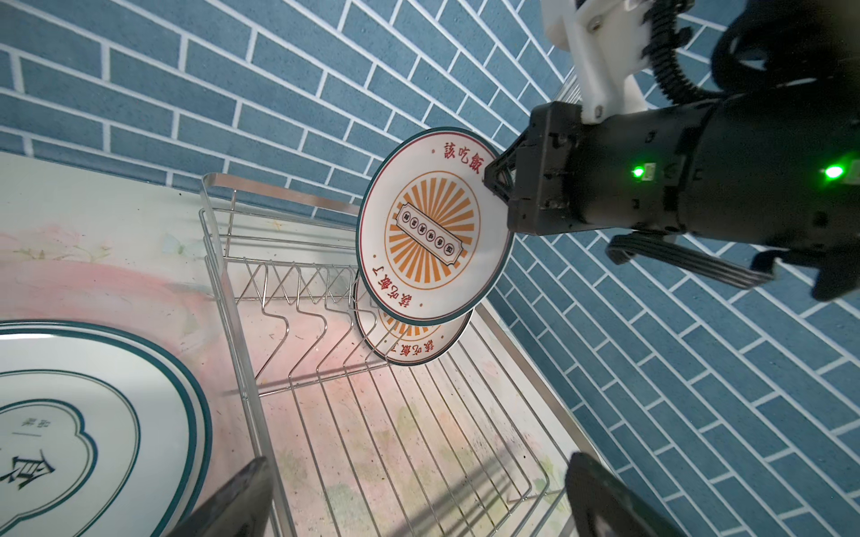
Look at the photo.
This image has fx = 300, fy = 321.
The gripper lines up with the white plate at (404,343) by moving to the left.
In this shot, the vertical image direction of the rack at (419,450) with respect to the white plate at (404,343) is down.
